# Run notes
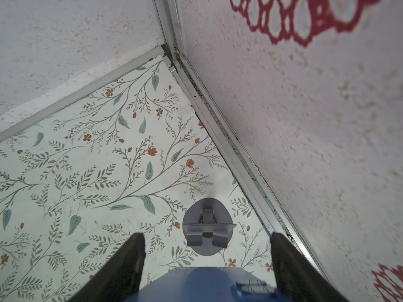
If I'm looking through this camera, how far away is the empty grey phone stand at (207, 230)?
0.240 metres

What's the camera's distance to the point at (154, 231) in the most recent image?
0.296 metres

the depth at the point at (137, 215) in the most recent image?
0.302 metres

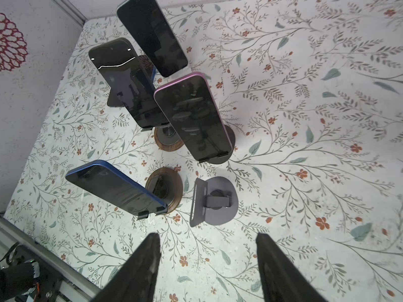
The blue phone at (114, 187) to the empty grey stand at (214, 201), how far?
0.152 metres

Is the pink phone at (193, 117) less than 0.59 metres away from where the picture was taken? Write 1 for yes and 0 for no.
1

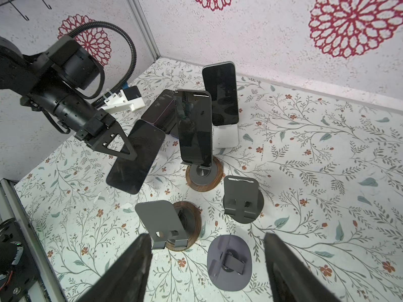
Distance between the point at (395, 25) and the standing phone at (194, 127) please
0.444 metres

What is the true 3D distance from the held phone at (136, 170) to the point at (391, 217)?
0.488 metres

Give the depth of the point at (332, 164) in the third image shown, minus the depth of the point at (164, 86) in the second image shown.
0.147 metres

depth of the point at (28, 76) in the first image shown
0.310 metres

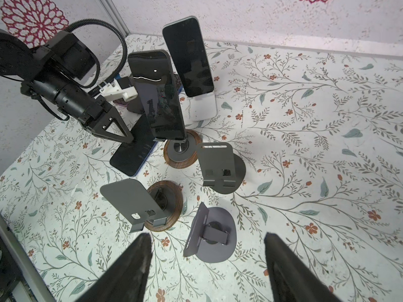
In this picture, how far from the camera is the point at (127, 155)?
0.429 metres

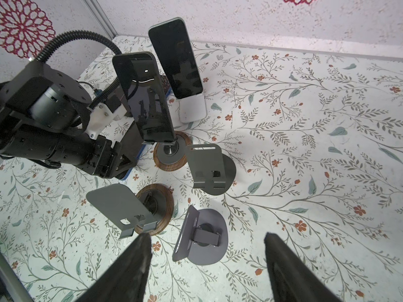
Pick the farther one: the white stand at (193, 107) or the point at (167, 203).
the white stand at (193, 107)

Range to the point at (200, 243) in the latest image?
0.292 metres

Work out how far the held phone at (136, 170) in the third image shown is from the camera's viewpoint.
0.373 metres

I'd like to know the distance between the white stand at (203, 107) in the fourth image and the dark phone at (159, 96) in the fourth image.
0.159 metres

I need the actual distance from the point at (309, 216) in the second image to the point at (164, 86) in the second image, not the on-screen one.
0.289 metres

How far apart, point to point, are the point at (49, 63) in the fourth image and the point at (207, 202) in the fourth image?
0.389 metres

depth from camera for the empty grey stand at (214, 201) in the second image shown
0.277 metres

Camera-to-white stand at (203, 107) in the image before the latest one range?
0.422 metres

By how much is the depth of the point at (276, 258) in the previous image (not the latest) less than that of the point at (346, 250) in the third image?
0.201 metres

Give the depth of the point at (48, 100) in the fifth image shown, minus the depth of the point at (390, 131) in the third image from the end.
-0.148 metres

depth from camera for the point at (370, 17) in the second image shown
0.296 metres

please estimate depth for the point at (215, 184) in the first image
0.306 metres

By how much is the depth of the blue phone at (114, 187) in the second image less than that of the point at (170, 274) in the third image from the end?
0.077 metres

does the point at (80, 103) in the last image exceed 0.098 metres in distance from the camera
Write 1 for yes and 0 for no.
1

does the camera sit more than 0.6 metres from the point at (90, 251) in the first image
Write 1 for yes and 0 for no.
0

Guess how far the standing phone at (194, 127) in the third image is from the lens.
0.320 metres

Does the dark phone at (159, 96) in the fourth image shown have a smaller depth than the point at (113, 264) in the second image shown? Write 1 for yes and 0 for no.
1

